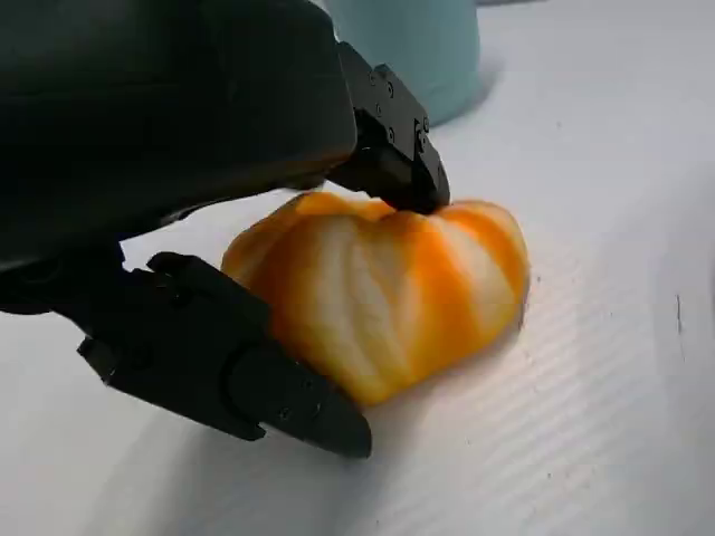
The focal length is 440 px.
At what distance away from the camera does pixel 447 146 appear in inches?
8.82

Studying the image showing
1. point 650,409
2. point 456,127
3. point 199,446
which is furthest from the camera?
point 456,127

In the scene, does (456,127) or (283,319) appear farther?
(456,127)

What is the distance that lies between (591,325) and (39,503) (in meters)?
0.205

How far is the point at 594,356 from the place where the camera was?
0.415 ft

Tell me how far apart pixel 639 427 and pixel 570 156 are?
0.117 meters

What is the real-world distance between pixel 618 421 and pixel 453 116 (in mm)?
178

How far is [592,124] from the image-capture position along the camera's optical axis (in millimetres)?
195

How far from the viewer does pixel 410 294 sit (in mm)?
125

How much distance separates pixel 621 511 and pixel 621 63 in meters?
0.213

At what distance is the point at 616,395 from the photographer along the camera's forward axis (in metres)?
0.118

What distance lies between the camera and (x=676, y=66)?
203mm

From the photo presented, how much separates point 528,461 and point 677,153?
0.133 m

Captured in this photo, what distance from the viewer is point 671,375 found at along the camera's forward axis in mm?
116

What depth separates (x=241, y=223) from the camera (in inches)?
9.73

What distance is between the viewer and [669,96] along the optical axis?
0.190 m

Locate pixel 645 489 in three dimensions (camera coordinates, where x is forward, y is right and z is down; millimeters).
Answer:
(102, 66, 52)

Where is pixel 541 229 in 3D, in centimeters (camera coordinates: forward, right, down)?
(16.6, 6.7, -1.5)

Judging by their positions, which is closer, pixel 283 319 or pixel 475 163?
pixel 283 319

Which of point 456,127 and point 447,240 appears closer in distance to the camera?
point 447,240

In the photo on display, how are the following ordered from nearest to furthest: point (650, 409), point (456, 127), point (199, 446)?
1. point (650, 409)
2. point (199, 446)
3. point (456, 127)

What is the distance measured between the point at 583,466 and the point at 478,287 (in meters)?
0.053

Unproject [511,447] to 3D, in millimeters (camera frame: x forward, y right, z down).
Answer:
(119, 40, 48)
